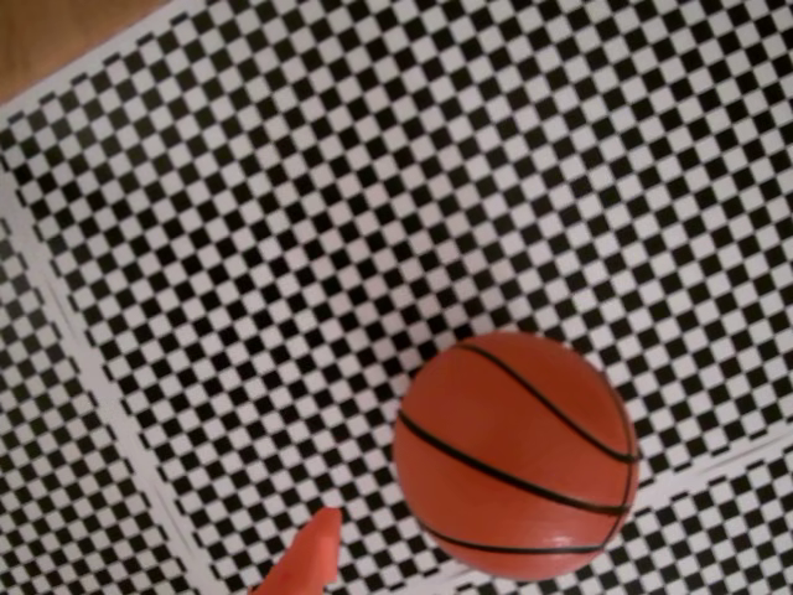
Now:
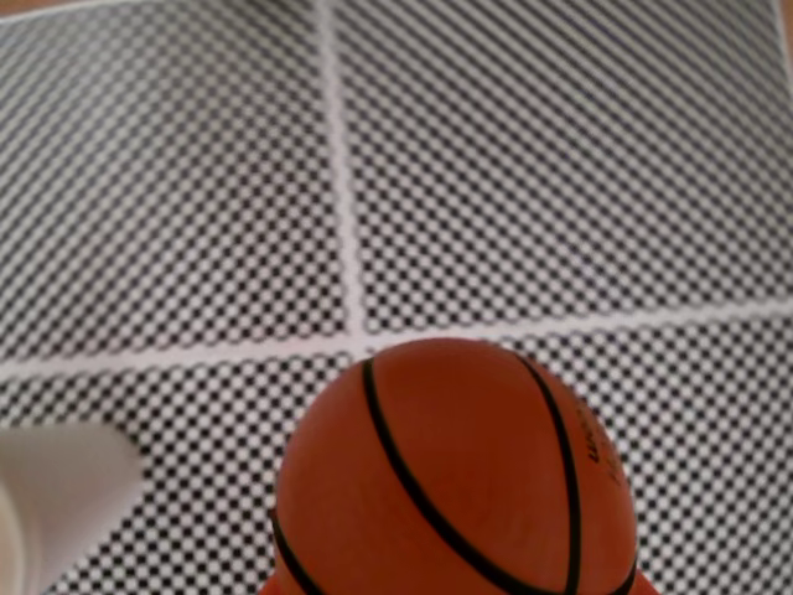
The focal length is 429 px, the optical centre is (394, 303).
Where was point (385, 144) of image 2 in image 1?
[185, 387]
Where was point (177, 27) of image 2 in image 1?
out of view
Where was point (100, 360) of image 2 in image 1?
out of view
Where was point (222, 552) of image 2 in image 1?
out of view
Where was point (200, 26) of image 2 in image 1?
out of view
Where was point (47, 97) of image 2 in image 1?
out of view
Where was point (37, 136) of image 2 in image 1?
out of view
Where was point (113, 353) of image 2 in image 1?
out of view
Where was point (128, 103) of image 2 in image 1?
out of view
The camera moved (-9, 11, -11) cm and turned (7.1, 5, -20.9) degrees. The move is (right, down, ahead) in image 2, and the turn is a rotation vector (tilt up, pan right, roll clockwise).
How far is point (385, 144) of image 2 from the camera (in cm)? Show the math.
Same point in image 1: (185, 387)
Lens distortion: small
Corrected for the turn = (185, 387) rotated by (-7.1, -5, 20.9) degrees = (104, 354)
Disparity in x = 104 − 385 = -281 px
Pixels from centre = 104 − 394 = -290 px
Depth = (focal length × move right − pixels from centre × move ahead) ÷ disparity = (429 × (-9) − (-290) × (-11)) ÷ (-281) = (-3861 − 3190) ÷ (-281) = -7051 ÷ (-281) = 25.1 cm
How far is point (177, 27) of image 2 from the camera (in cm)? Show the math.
Same point in image 1: out of view, so can't triangulate
Estimated depth ≈ 24.8 cm
